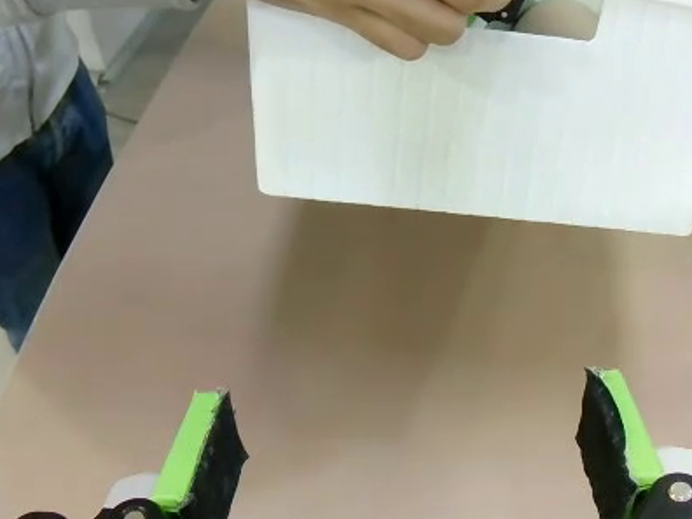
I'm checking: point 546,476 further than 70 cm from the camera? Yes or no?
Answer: no
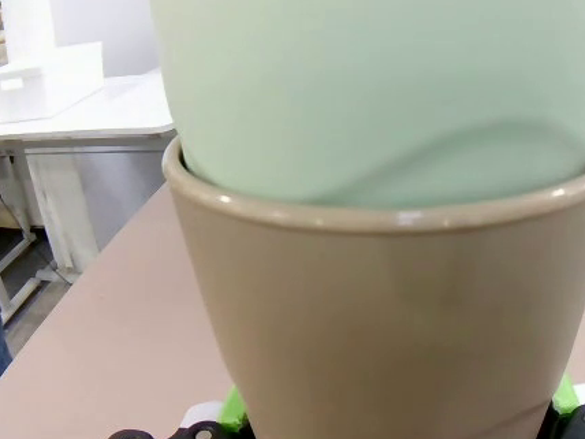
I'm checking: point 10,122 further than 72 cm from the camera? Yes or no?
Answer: yes
